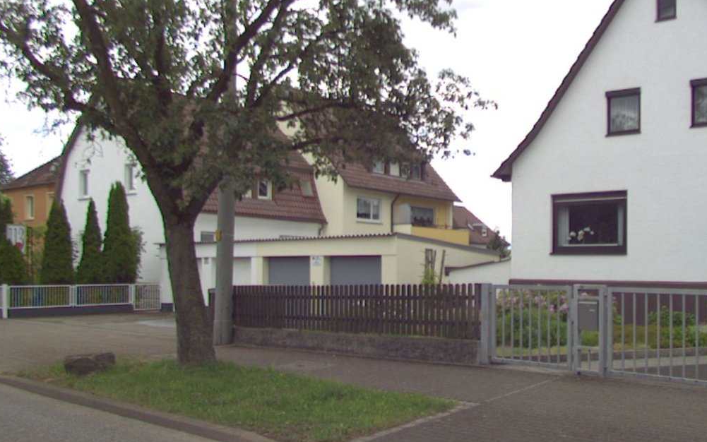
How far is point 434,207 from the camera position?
43.8 meters

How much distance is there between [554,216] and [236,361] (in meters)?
10.7

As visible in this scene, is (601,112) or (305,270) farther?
(305,270)

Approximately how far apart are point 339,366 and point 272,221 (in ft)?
78.8

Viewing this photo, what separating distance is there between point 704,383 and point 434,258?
400 inches

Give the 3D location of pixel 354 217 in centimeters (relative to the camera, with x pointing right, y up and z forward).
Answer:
(14, 15, 3742)

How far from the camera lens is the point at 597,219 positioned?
70.7 feet

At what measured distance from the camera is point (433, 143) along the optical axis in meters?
10.7

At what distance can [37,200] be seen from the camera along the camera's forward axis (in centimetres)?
4430

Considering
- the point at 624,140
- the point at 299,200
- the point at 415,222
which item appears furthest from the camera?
the point at 415,222

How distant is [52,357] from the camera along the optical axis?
1379cm

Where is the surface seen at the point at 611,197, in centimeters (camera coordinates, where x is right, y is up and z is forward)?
(681, 61, 1819)

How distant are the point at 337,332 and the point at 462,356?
4150 millimetres

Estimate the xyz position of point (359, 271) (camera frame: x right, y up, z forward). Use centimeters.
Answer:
(21, -146, 2080)

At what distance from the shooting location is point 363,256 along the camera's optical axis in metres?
20.4

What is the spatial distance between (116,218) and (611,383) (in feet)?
73.0

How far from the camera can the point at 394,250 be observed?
1946cm

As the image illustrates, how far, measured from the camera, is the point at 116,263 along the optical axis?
26913mm

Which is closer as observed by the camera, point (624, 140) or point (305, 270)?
point (624, 140)

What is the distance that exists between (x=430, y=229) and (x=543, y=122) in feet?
77.9

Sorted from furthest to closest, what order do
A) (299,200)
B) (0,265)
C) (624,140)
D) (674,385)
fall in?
(299,200) → (0,265) → (624,140) → (674,385)

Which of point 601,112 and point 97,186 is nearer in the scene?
point 601,112

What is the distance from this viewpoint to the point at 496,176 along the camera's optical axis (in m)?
19.9
